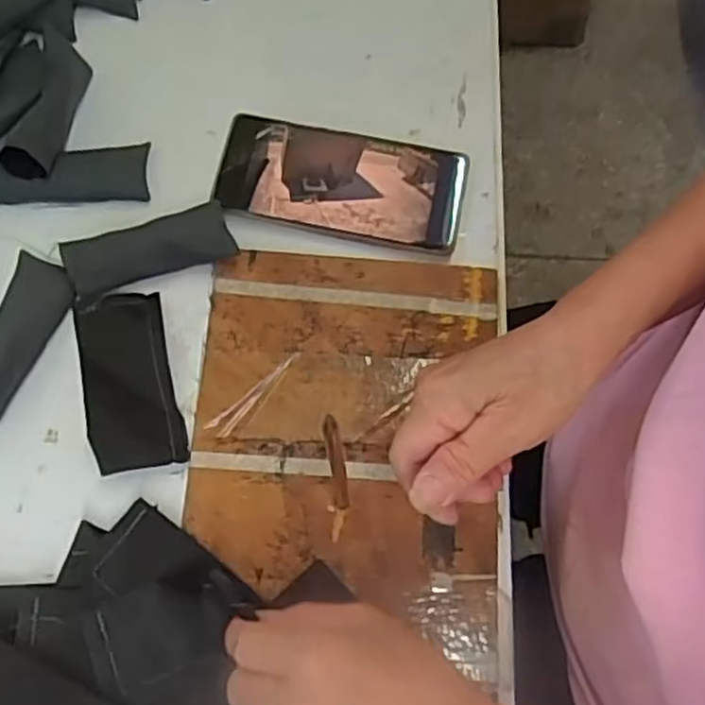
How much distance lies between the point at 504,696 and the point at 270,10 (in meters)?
0.478

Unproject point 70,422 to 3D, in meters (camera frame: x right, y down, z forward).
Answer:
(-0.169, 0.042, 0.435)

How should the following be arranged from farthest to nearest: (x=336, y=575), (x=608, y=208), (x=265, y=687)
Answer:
(x=608, y=208)
(x=336, y=575)
(x=265, y=687)

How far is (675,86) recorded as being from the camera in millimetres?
1419

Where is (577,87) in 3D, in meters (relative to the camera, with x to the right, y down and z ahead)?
(0.435, -0.511, 1.402)

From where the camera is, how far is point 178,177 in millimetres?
487

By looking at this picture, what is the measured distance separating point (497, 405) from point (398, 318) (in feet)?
0.482

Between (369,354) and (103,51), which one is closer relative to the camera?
(369,354)

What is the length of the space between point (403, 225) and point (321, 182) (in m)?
0.061

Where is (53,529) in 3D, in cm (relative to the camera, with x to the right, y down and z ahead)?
(-17.2, 10.2, 41.8)

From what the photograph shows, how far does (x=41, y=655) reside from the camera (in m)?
0.368

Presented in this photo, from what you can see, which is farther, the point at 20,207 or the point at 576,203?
the point at 576,203

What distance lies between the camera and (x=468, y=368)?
1.072 ft

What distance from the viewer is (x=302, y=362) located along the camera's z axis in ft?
1.441

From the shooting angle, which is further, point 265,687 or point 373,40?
point 373,40

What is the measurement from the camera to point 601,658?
1.289 ft

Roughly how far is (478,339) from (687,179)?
110.0 cm

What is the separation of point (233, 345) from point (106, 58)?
9.91 inches

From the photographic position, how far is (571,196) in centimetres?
134.8

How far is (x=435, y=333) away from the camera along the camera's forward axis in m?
0.449

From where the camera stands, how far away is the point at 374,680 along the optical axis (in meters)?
0.301

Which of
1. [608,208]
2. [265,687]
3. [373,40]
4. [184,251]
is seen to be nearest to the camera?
[265,687]

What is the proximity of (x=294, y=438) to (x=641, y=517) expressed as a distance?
194 millimetres
